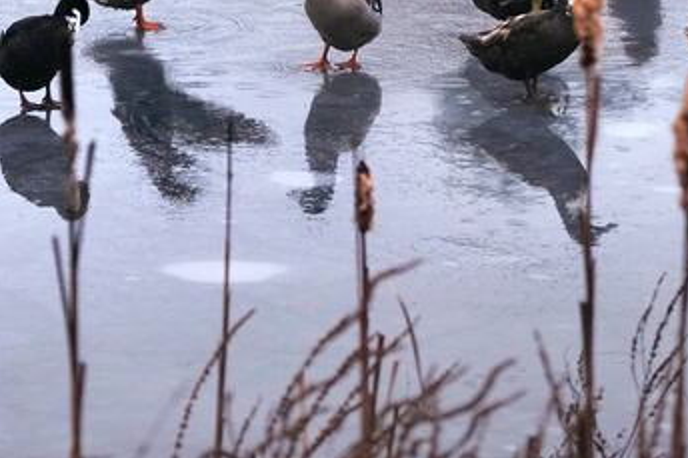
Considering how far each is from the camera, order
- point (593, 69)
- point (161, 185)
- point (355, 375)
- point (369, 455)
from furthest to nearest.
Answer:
point (161, 185) → point (355, 375) → point (369, 455) → point (593, 69)

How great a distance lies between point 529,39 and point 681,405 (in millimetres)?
14858

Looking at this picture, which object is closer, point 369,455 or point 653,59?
point 369,455

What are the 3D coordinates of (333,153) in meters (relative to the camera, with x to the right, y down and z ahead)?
(-0.04, -0.30, 18.09)

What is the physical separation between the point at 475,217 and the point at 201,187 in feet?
4.42

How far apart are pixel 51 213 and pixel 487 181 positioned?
1.70m

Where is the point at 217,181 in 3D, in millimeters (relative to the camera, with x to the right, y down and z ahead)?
(-473, -179, 17355)

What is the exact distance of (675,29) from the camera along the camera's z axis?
22.3 metres

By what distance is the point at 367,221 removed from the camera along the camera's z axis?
169 inches

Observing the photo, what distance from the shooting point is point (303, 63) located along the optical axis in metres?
21.0

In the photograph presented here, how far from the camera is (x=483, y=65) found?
792 inches

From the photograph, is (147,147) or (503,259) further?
(147,147)

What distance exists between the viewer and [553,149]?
18098mm

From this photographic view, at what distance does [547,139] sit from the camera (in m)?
18.4

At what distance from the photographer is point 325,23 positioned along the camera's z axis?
20.2 metres

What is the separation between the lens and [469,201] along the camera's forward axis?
16.6 m

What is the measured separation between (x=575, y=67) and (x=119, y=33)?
2.40 metres

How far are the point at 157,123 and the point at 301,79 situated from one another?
1.55 m

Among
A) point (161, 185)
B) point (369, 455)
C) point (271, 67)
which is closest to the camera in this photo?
point (369, 455)

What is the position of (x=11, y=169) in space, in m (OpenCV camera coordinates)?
(-1.26, -0.23, 17.68)

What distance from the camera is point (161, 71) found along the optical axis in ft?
68.1

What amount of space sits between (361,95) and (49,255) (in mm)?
4736

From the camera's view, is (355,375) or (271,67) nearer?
(355,375)
